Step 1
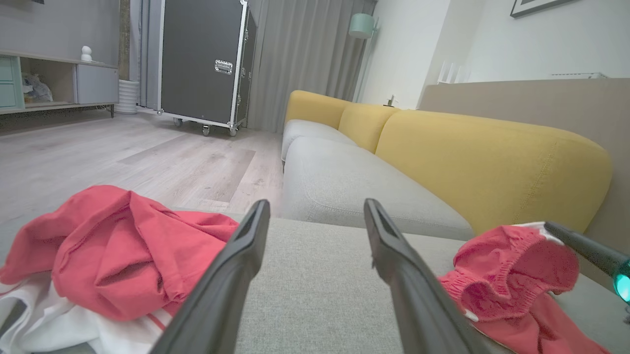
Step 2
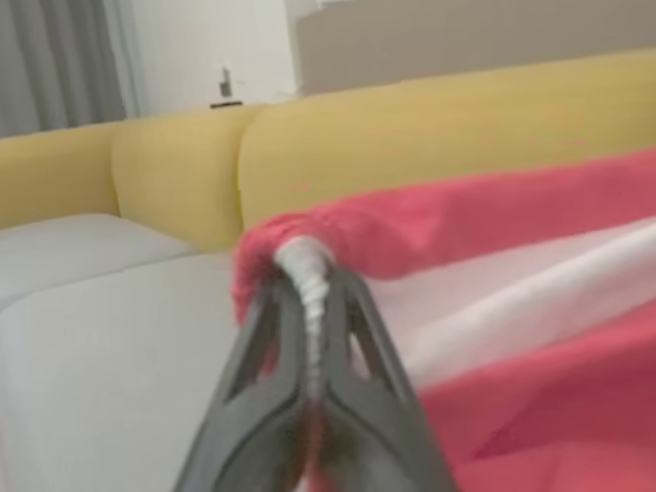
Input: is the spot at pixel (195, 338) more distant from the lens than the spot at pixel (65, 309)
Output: no
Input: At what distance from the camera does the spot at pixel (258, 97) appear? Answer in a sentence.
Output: The spot at pixel (258, 97) lies at roughly 7.0 ft from the camera.
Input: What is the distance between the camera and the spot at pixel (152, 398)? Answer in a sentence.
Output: Along the camera's viewing axis, the spot at pixel (152, 398) is 2.7 ft out.
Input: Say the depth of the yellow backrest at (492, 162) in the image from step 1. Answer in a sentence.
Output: The depth of the yellow backrest at (492, 162) in the image from step 1 is 2.5 ft.
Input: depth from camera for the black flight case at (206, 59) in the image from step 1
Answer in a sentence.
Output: The camera is separated from the black flight case at (206, 59) in the image from step 1 by 7.1 ft.
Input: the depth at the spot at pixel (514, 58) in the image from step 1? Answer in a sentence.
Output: The camera depth at the spot at pixel (514, 58) in the image from step 1 is 4.5 ft.
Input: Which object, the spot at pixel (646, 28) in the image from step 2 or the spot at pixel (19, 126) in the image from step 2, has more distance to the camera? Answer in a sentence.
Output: Comparing how far the spot at pixel (646, 28) in the image from step 2 and the spot at pixel (19, 126) in the image from step 2 are from the camera, the farther is the spot at pixel (19, 126) in the image from step 2.
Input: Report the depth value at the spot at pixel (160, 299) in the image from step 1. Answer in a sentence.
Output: The photo places the spot at pixel (160, 299) in the image from step 1 at a depth of 0.6 ft.
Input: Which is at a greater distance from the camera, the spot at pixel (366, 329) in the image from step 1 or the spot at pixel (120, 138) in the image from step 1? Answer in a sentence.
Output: Of the spot at pixel (366, 329) in the image from step 1 and the spot at pixel (120, 138) in the image from step 1, the one sitting further away is the spot at pixel (120, 138) in the image from step 1.
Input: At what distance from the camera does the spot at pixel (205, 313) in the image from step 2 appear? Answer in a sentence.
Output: Relative to the camera, the spot at pixel (205, 313) in the image from step 2 sits at a depth of 3.6 ft.
